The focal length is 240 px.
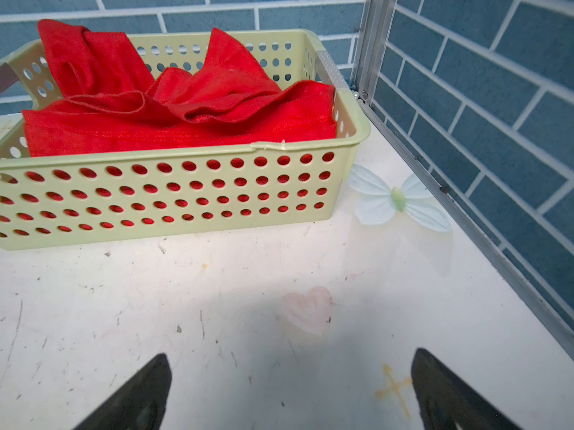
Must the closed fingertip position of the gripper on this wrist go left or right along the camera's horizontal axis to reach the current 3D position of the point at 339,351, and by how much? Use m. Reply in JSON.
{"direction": "right", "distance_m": 0.035}

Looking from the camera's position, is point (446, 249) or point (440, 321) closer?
point (440, 321)

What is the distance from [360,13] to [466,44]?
0.188 m

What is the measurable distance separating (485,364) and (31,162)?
0.304 metres

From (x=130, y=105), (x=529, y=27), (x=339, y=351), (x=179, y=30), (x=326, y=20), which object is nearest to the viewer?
(x=339, y=351)

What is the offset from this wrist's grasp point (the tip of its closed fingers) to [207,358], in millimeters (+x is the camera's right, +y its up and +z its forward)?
(-50, -33, 57)

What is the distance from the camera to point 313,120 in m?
0.189

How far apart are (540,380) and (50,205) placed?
341 mm

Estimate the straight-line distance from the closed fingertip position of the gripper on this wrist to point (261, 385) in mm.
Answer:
68

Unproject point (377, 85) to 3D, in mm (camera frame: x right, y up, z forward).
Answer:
(154, 203, 415)

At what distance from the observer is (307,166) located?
0.558ft

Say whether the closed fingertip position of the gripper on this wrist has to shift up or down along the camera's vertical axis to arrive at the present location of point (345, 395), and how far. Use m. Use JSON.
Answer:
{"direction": "down", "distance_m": 0.048}

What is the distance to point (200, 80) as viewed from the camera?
208 mm

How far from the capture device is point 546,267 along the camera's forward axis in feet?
0.743

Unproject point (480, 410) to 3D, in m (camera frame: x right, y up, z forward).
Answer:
(0.052, -0.049, 0.064)

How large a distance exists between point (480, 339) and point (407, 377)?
0.202ft

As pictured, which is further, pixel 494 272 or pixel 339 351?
pixel 494 272

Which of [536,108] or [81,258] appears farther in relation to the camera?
[536,108]

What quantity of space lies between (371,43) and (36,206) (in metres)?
0.452

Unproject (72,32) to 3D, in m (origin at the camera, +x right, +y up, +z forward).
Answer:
(-0.209, 0.165, 0.236)

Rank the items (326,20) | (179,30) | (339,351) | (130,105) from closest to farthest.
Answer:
(339,351) → (130,105) → (179,30) → (326,20)

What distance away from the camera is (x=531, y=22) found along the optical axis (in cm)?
20.8

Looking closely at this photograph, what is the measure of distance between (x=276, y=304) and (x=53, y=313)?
0.157 meters

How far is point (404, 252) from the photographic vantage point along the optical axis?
0.207 meters

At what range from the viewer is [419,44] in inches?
12.79

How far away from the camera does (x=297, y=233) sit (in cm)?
21.4

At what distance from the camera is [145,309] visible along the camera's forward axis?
0.553 feet
